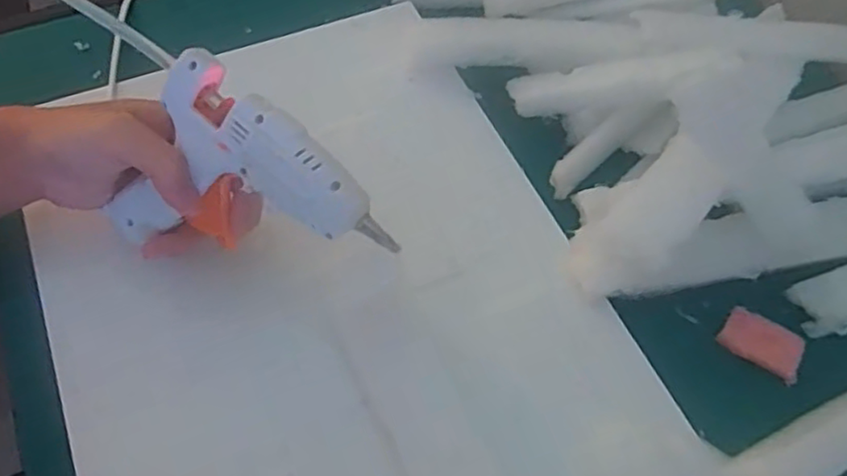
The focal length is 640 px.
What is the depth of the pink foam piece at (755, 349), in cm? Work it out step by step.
Endpoints: (725, 321), (800, 364)
Physical span ≈ 5.0 cm
Apparent span = √((800 - 725)² + (364 - 321)²) = 86 px
Distance = focal length × physical span / apparent span = 640 × 5.0 / 86 = 37.2 cm
